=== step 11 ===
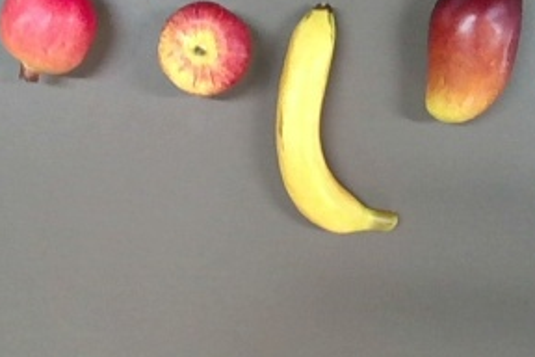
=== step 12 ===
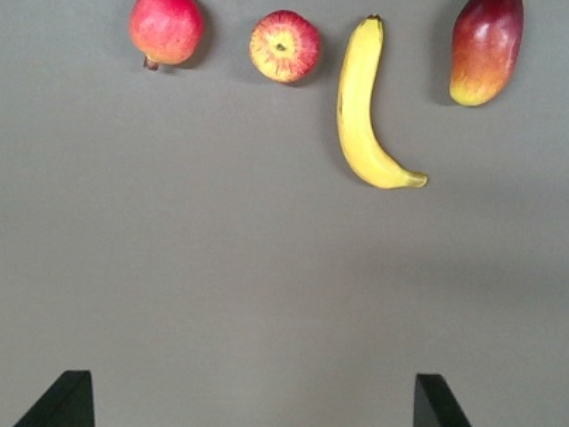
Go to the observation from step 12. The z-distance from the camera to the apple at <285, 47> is 21.6 in.
